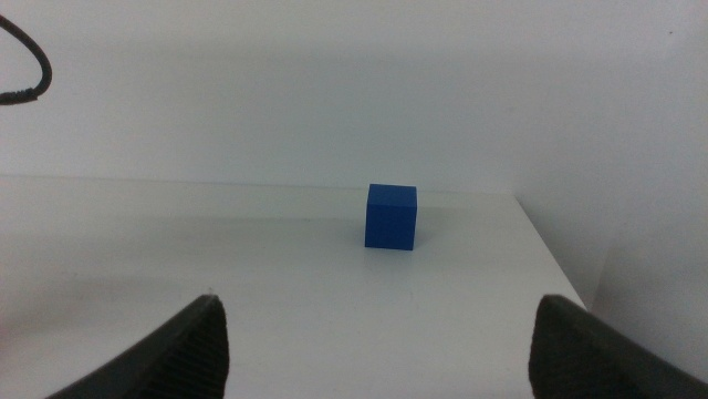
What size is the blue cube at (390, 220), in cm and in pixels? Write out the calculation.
Actual size ≈ 6.6 cm
Opposite edges: (389, 247), (393, 185)
Size in the image = √((393 - 389)² + (247 - 185)²) = 62 px
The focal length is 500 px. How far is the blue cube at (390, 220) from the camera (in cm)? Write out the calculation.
Depth = focal length × actual size / size in the image = 500 × 6.6 / 62 = 53.2 cm
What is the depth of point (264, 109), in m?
0.613
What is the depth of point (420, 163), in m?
0.640
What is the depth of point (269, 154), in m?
0.639
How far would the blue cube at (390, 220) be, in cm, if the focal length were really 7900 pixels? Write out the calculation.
Depth = focal length × actual size / size in the image = 7900 × 6.6 / 62 = 841.0 cm
